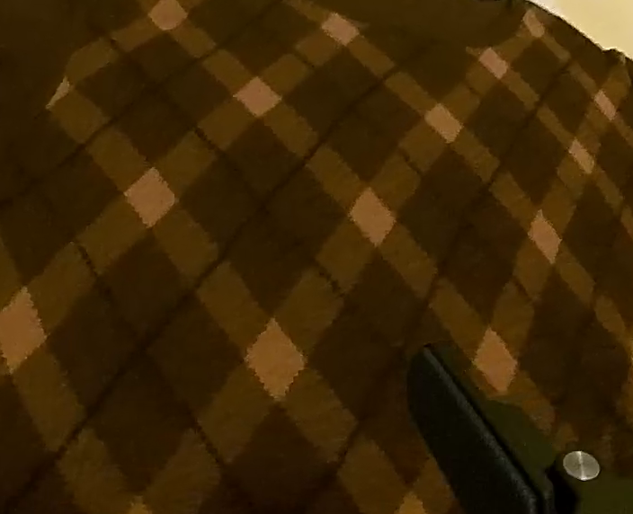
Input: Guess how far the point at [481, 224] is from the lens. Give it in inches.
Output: 9.2 in, roughly.
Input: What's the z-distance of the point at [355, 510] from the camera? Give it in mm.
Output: It's about 163 mm away.
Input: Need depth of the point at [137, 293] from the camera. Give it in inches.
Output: Roughly 6.9 in from the viewpoint.
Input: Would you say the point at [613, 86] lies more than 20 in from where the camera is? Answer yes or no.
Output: No.
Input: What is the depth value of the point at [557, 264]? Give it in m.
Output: Maybe 0.236 m.
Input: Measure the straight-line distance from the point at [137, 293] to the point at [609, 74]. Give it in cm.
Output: I get 34.6 cm.
